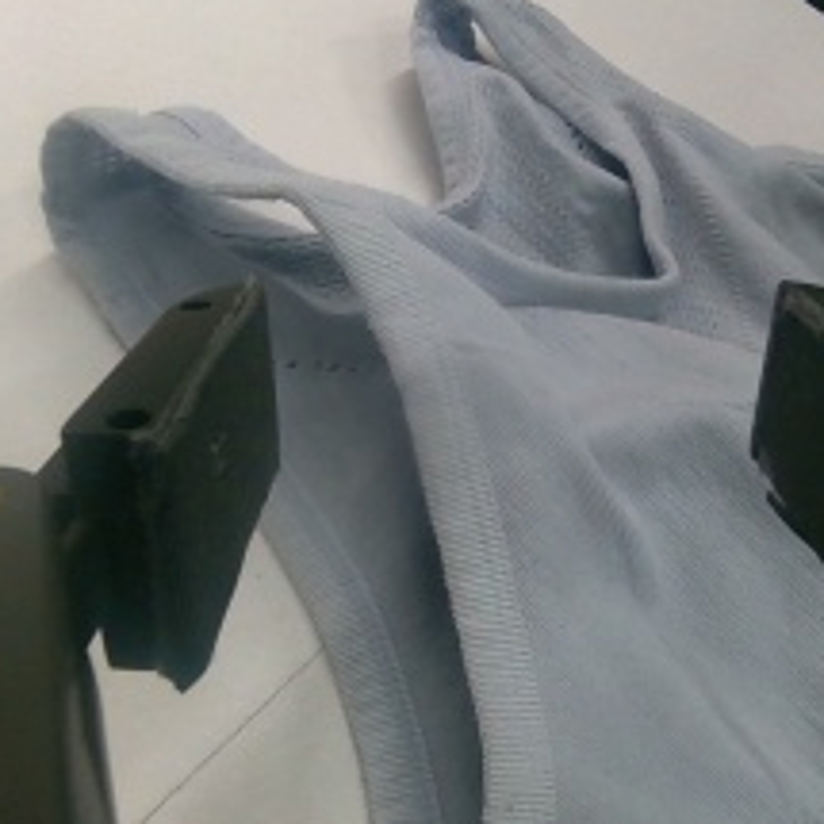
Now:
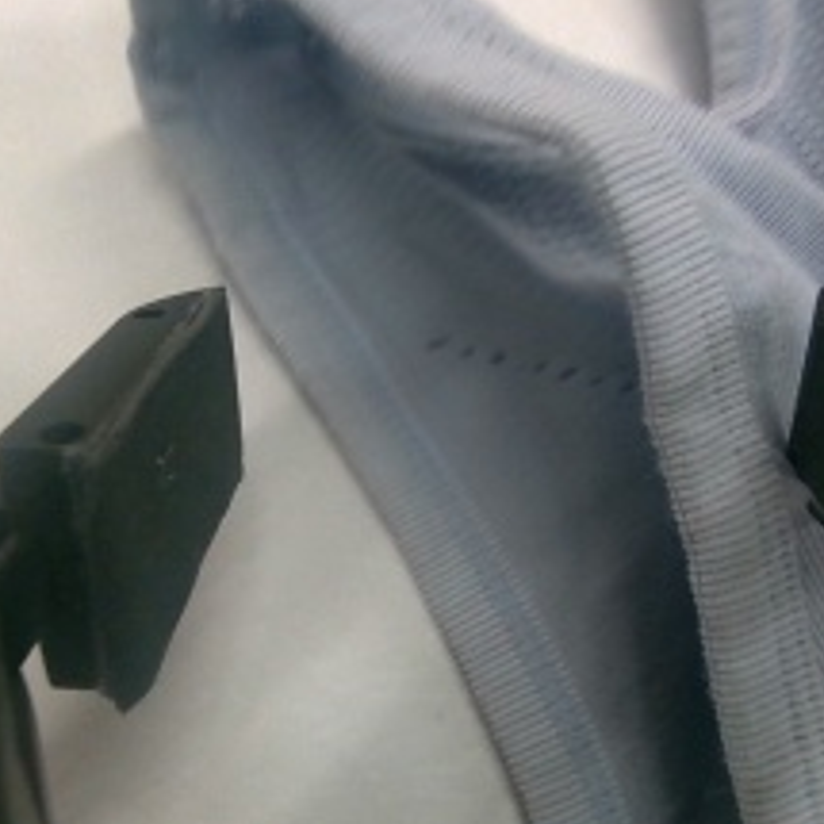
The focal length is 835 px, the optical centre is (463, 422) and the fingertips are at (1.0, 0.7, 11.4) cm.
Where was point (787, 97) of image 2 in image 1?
[499, 190]
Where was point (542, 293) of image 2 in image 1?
[323, 323]
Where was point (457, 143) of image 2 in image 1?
[261, 239]
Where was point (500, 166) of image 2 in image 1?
[292, 250]
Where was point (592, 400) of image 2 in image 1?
[363, 388]
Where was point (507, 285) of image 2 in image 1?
[300, 321]
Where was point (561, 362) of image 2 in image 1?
[330, 360]
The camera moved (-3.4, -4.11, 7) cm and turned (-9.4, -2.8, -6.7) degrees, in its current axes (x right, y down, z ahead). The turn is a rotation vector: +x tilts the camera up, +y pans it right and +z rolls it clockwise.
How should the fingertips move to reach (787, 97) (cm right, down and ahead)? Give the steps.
In image 1: (499, 190)
Lens distortion: small
With the camera's turn undone = (499, 190) rotated by (9.4, 2.8, 6.7) degrees = (581, 42)
Parallax in x = 581 - 787 = -206 px
Pixels from centre = 581 - 463 = 118 px
Depth = (focal length * move right - pixels from centre * move ahead) / parallax = (835 * (-3.4) - 118 * 7) / (-206) = (-2839 - 826) / (-206) = -3665 / (-206) = 17.8 cm
Right of the camera = (x - centre x) * depth / focal length = (787 - 463) * 17.8 / 835 = 6.9 cm
Down from the camera = (y - centre y) * depth / focal length = (97 - 422) * 17.8 / 835 = -6.9 cm
Offset = (right, down, depth) - fingertips = (6.9, -6.9, 17.8) - (1.0, 0.7, 11.4) = (5.9, -7.6, 6.4) cm
Between the fingers? no
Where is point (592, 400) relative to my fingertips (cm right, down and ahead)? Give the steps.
In image 1: (363, 388)
Lens distortion: small
With the camera's turn undone = (363, 388) rotated by (9.4, 2.8, 6.7) degrees = (415, 240)
Parallax in x = 415 - 592 = -177 px
Pixels from centre = 415 - 463 = -48 px
Depth = (focal length * move right - pixels from centre * move ahead) / parallax = (835 * (-3.4) - (-48) * 7) / (-177) = (-2839 - (-336)) / (-177) = -2503 / (-177) = 14.1 cm
Right of the camera = (x - centre x) * depth / focal length = (592 - 463) * 14.1 / 835 = 2.2 cm
Down from the camera = (y - centre y) * depth / focal length = (400 - 422) * 14.1 / 835 = -0.4 cm
Offset = (right, down, depth) - fingertips = (2.2, -0.4, 14.1) - (1.0, 0.7, 11.4) = (1.2, -1.1, 2.7) cm
Between the fingers? no
